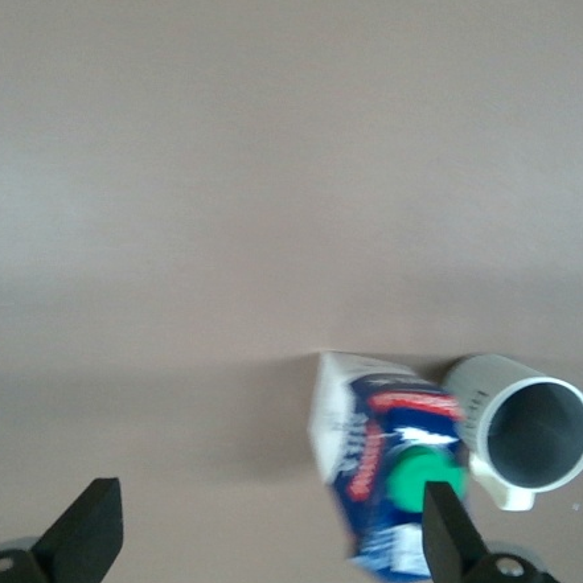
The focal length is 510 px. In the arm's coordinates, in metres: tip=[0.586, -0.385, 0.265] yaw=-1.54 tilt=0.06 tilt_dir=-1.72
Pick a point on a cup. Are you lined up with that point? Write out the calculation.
Cup: at (528, 430)
Where the gripper would land: (275, 360)
Error right in the image ~ 0.208 m
Error up in the image ~ -0.060 m
Image right, in the arm's axes = (cos(yaw), sin(yaw)) = (cos(-1.54), sin(-1.54)) = (0.031, -1.000)
Image up, in the arm's axes = (-sin(yaw), cos(yaw)) = (1.000, 0.031)
Move = error right * image right + error up * image up = 0.208 * (0.031, -1.000) + (-0.060) * (1.000, 0.031) = (-0.054, -0.210) m
New position = tip + move = (0.586, -0.385) + (-0.054, -0.210) = (0.532, -0.595) m
Distance to move = sqrt((-0.054)**2 + (-0.210)**2) = 0.217 m
Lined up (within 0.02 m)? 0.217 >= 0.02, so no
